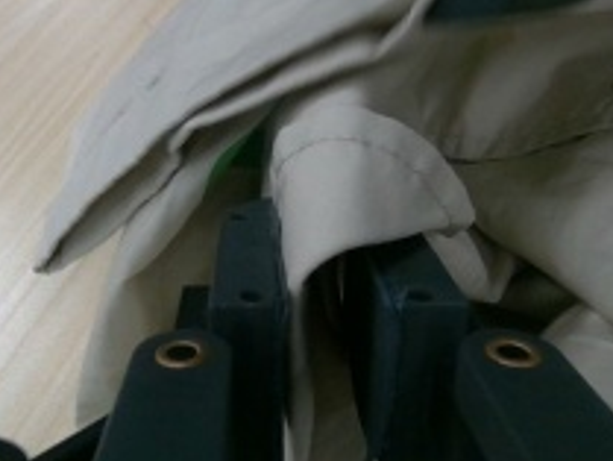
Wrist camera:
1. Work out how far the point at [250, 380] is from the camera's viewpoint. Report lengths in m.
0.074
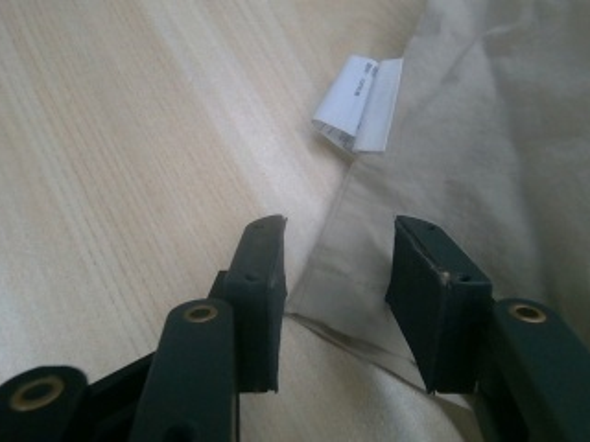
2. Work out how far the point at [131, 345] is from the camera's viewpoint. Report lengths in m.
0.108
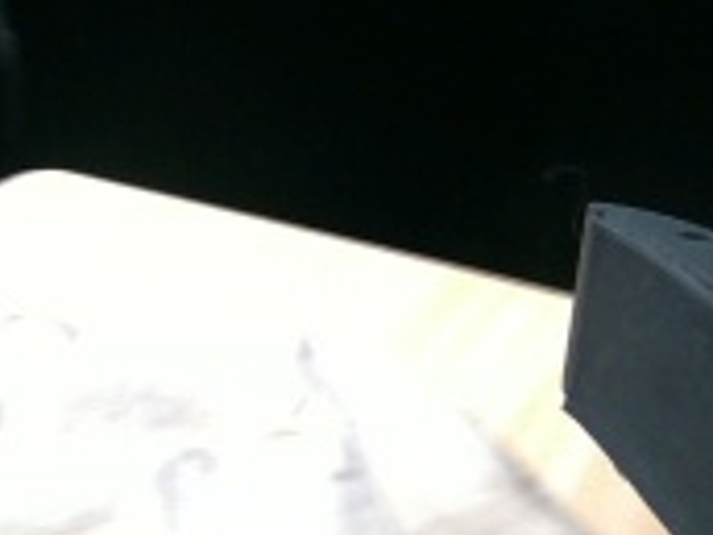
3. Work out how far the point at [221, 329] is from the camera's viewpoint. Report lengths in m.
0.447
